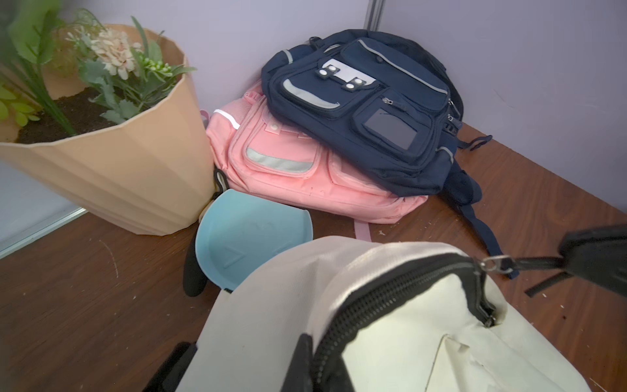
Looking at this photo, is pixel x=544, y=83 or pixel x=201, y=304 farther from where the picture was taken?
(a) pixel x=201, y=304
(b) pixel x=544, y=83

b

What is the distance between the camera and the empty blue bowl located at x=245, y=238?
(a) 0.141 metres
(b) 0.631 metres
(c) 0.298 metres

c

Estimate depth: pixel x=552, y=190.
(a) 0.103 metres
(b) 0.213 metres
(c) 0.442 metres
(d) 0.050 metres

c

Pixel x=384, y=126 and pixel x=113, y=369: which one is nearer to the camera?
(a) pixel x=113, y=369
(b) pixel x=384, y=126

a

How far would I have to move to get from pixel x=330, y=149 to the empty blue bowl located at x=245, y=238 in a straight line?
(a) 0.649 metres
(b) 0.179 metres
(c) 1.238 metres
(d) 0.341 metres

b

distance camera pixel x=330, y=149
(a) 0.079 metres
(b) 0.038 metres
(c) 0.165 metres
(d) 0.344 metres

d

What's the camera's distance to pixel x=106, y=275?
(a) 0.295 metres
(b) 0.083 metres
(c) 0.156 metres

a

